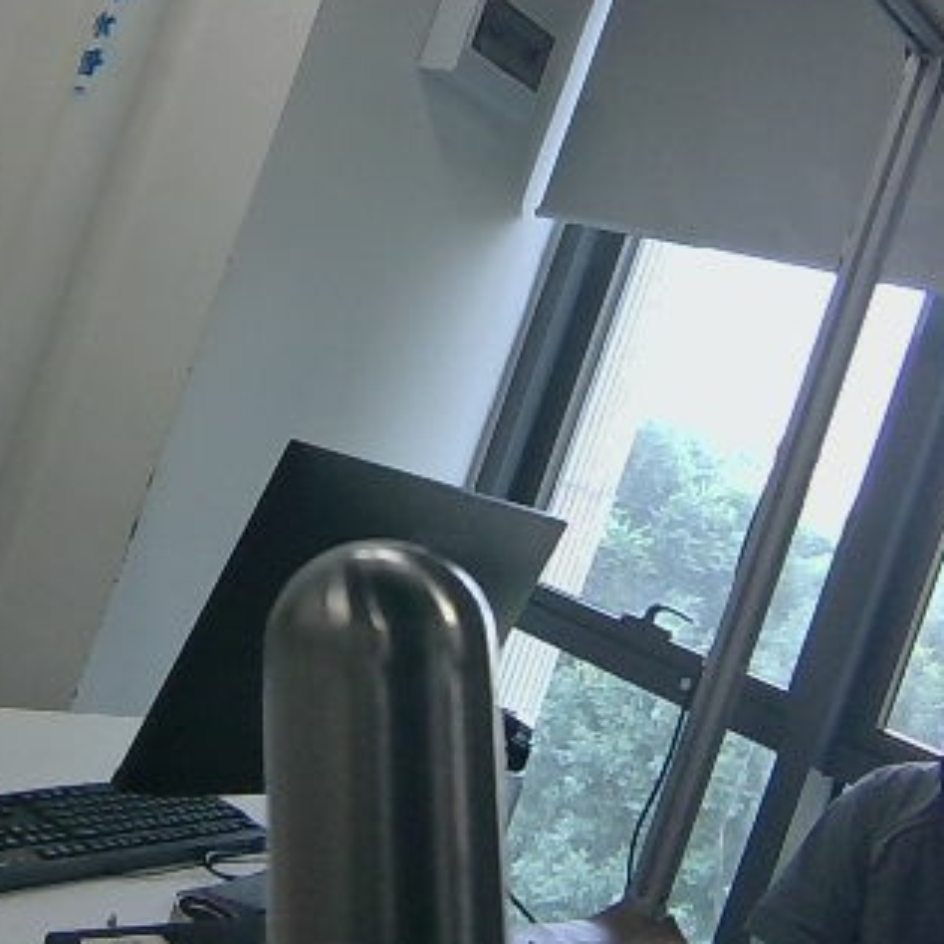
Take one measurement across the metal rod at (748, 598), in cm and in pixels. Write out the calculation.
Actual size ≈ 88.5 cm
Edges: (643, 910), (931, 58)
Size in pixels = √((931 - 643)² + (910 - 58)²) = 899 px
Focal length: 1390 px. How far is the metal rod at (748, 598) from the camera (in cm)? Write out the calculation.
Distance = focal length · actual size / size in pixels = 1390 · 88.5 / 899 = 136.8 cm
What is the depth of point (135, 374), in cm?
257.8
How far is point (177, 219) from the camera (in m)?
2.595
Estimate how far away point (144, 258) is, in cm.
262.5
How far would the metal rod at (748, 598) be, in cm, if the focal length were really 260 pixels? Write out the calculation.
Distance = focal length · actual size / size in pixels = 260 · 88.5 / 899 = 25.6 cm
